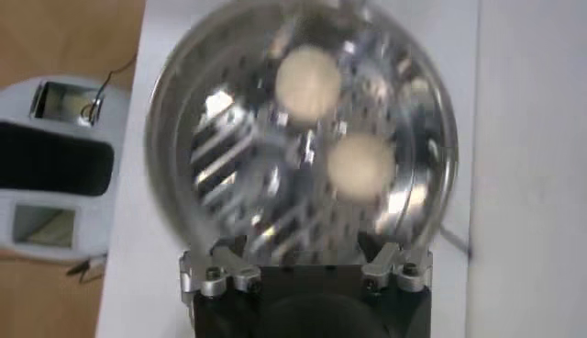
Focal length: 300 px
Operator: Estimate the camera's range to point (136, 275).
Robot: Approximately 45.6 cm.
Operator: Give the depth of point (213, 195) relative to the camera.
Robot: Approximately 33.6 cm.
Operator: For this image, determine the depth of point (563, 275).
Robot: Approximately 36.6 cm.
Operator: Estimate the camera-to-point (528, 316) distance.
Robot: Approximately 40.3 cm.
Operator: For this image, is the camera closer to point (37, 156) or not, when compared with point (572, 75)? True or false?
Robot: False.
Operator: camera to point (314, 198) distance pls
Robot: Approximately 34.9 cm.
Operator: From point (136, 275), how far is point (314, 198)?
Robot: Approximately 31.1 cm.
